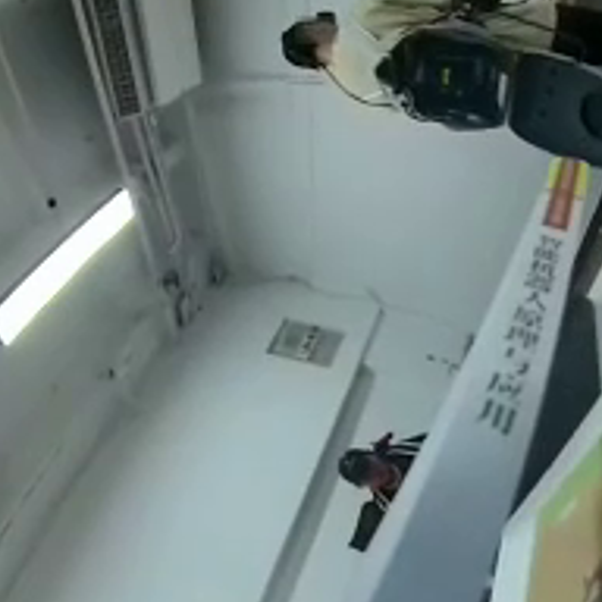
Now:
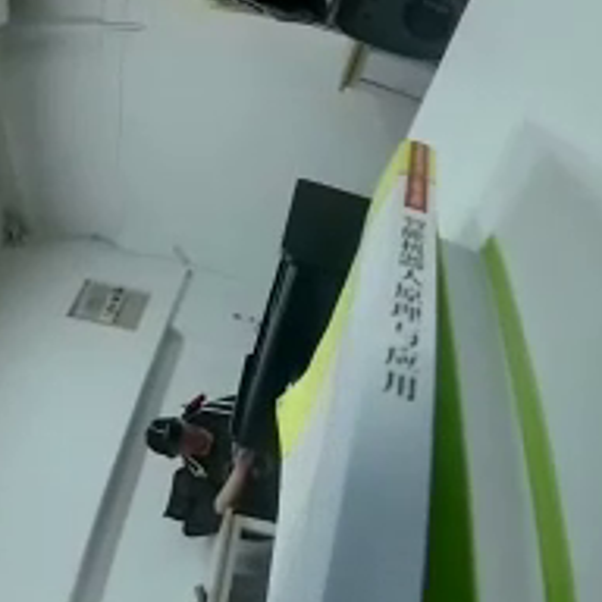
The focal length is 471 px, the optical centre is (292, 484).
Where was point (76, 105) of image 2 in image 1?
[271, 155]
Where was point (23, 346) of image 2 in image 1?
[227, 379]
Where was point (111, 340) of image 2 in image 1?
[307, 375]
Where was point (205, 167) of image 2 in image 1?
[396, 209]
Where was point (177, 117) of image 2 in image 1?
[366, 162]
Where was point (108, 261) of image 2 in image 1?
[304, 301]
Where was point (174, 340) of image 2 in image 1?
[365, 376]
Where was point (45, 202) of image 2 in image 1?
[245, 247]
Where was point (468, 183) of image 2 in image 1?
out of view
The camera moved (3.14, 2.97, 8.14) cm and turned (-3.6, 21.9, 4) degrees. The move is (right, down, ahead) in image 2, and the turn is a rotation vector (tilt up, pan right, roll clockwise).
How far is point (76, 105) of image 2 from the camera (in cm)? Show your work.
Match in image 1: (271, 155)
Lens distortion: too large to triangulate
Estimated depth: about 260.2 cm
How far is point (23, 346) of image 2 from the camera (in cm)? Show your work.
Match in image 1: (227, 379)
Lens distortion: too large to triangulate
Estimated depth: about 306.5 cm
